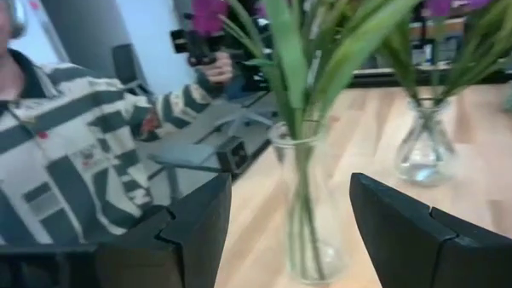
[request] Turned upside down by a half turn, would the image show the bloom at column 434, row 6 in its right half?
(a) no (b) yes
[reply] a
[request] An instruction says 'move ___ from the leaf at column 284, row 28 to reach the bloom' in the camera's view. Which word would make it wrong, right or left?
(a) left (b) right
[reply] a
